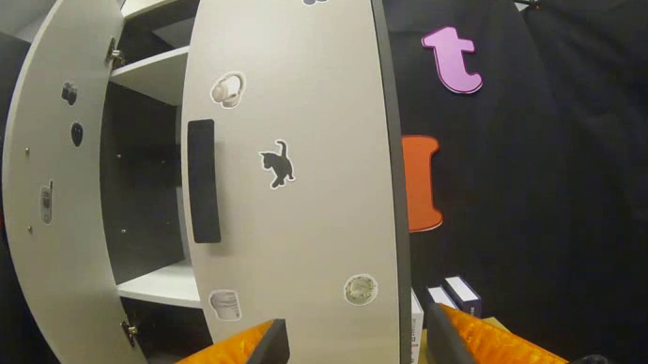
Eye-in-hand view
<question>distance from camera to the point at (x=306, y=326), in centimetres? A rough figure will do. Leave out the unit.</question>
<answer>34</answer>
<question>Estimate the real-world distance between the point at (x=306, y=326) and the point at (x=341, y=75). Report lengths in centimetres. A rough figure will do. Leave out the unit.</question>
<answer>37</answer>
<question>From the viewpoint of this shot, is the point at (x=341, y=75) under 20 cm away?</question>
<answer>No</answer>
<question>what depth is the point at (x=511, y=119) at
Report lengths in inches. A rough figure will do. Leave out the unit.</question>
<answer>34</answer>
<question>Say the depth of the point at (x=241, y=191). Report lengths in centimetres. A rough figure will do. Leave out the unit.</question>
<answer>35</answer>
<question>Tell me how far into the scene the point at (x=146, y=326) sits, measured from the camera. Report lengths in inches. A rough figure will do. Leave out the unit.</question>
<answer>20</answer>
